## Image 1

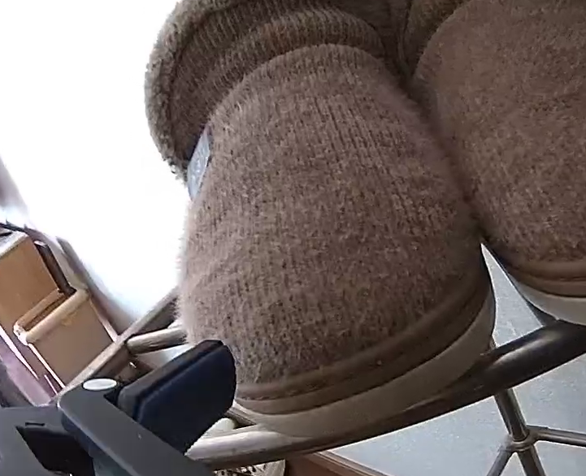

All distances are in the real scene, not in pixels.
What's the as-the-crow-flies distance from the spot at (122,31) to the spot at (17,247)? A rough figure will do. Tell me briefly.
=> About 1.5 metres apart.
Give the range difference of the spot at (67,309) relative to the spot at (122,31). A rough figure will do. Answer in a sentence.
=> It's 1.0 metres farther away.
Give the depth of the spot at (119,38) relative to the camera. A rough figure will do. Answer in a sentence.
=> Its depth is about 1.1 metres.
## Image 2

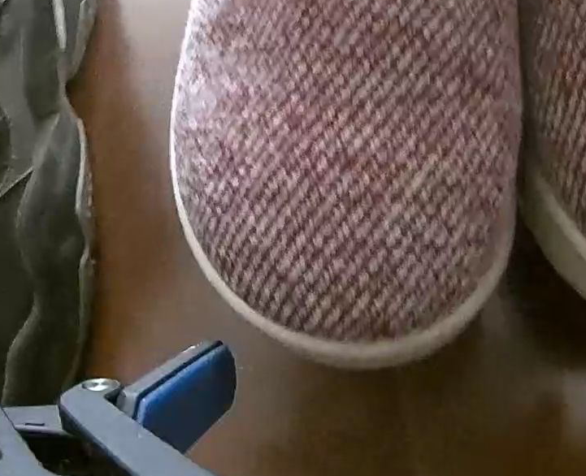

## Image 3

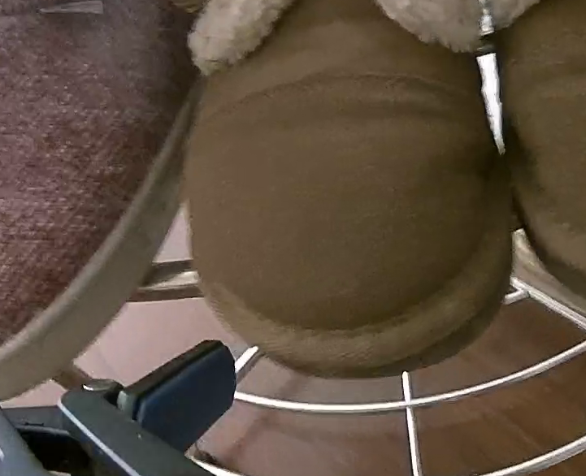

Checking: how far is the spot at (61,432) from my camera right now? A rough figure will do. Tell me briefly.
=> 0.1 metres.
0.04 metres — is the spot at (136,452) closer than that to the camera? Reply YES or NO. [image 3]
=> NO
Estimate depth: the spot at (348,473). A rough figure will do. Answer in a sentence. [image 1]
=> That's 1.4 metres.
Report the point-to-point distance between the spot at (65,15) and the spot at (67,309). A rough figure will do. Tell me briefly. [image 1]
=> Around 1.2 metres, point to point.
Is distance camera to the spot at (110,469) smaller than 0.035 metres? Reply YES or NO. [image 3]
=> NO
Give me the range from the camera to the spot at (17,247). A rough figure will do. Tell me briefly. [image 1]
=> Estimated at 2.3 metres.
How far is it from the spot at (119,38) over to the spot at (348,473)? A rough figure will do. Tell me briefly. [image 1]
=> 1.1 metres
